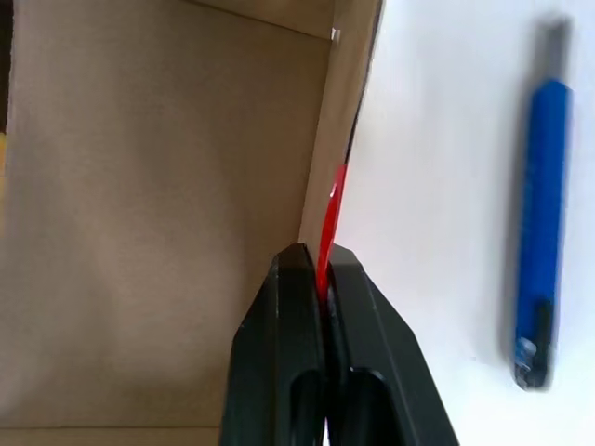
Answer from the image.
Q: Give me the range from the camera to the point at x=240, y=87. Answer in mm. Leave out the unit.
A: 128
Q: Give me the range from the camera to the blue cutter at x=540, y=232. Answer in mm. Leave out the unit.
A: 141
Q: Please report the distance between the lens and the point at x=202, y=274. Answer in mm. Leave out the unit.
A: 131
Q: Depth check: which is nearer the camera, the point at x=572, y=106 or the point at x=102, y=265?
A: point at x=102, y=265
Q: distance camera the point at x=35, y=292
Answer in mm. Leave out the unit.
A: 123
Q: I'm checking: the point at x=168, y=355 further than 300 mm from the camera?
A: nope
